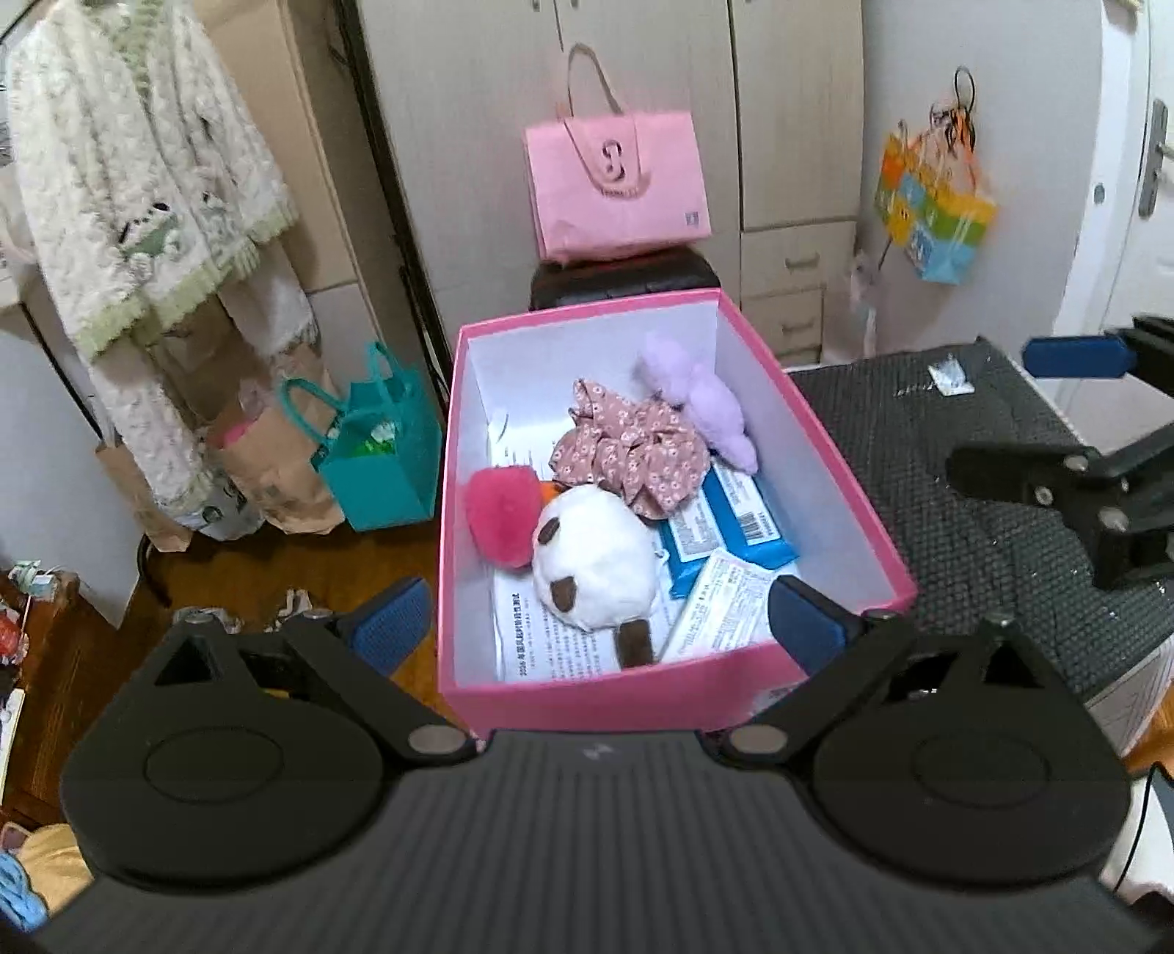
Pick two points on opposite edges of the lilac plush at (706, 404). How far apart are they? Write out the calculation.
Real size: about 11.1 cm
Opposite edges: (644, 345), (757, 451)
Size in pixels = sqrt((757 - 644)^2 + (451 - 345)^2) = 155 px
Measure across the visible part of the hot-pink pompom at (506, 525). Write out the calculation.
Real size: about 6.3 cm
Opposite edges: (503, 466), (509, 570)
Size in pixels = sqrt((509 - 503)^2 + (570 - 466)^2) = 104 px
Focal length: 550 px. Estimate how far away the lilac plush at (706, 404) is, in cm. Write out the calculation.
Distance from the camera = focal length * real size / size in pixels = 550 * 11.1 / 155 = 39.4 cm
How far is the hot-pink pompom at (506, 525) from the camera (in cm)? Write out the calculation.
Distance from the camera = focal length * real size / size in pixels = 550 * 6.3 / 104 = 33.3 cm
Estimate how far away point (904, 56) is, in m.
0.805
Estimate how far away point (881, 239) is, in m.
1.134
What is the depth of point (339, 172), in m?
1.003
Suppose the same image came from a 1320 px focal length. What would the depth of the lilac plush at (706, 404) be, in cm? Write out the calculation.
Distance from the camera = focal length * real size / size in pixels = 1320 * 11.1 / 155 = 94.5 cm
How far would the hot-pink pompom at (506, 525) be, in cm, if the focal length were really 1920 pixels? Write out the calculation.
Distance from the camera = focal length * real size / size in pixels = 1920 * 6.3 / 104 = 116.3 cm
